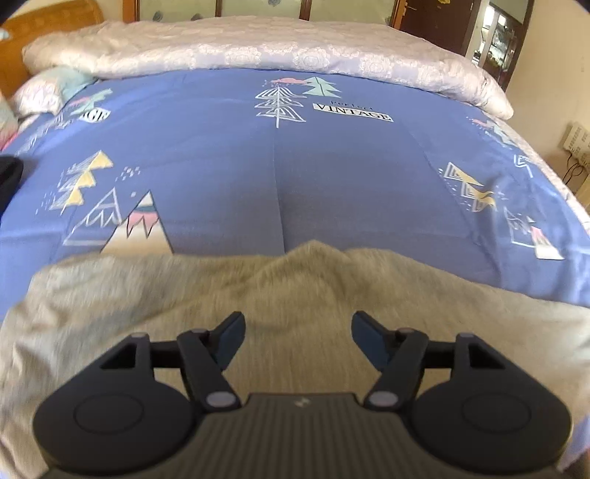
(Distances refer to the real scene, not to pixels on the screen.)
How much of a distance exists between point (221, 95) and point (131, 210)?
1.162ft

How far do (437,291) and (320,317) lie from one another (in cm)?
9.8

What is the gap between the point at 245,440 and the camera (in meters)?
0.05

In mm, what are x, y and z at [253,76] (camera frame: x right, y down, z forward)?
(-119, -441, 573)

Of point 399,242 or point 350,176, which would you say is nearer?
point 399,242

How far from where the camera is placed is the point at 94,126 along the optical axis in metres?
0.38

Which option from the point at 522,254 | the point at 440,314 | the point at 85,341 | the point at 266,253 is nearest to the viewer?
the point at 85,341

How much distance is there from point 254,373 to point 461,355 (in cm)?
11.7

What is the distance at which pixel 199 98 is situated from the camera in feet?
1.51

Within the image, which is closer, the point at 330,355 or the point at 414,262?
the point at 330,355

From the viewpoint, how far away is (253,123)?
402 mm

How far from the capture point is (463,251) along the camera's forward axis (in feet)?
0.91

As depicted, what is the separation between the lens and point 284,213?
27.8cm

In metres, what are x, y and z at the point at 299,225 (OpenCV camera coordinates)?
(-0.002, -0.029, 0.270)

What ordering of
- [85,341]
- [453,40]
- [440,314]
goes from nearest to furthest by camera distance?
1. [85,341]
2. [440,314]
3. [453,40]

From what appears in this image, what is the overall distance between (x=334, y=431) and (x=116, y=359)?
7.4cm

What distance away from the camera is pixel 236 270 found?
19.8 centimetres

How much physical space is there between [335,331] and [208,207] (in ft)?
0.60

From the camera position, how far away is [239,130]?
38.4 cm

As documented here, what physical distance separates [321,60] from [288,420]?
2.664 ft

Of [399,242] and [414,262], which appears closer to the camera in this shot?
[414,262]

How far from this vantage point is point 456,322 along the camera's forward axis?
0.19 m

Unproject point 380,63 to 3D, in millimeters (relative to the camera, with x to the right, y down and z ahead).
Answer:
(226, -550, 632)
